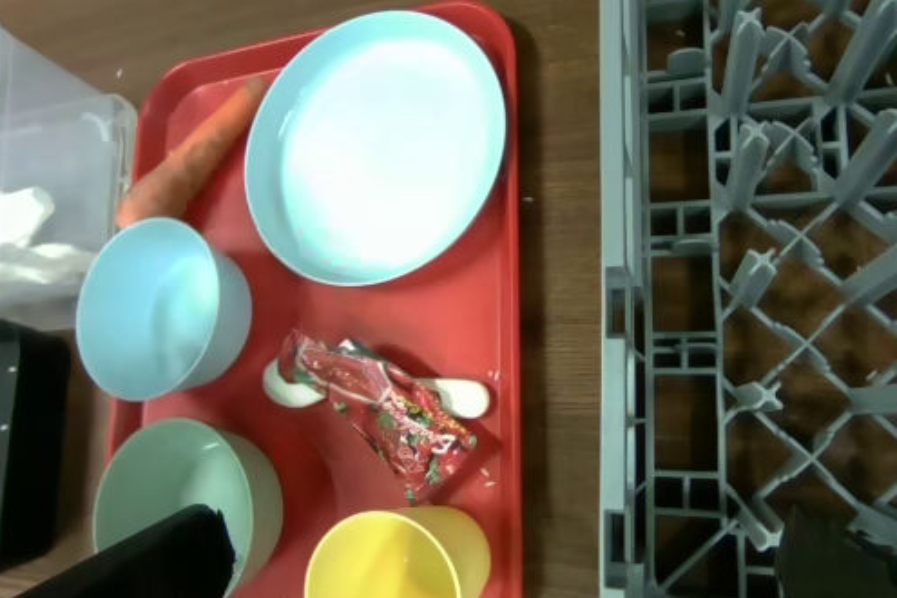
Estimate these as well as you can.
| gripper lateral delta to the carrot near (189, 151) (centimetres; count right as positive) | -22.1 |
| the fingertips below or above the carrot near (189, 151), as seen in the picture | below |
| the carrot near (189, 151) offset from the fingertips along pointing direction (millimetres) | 351 |
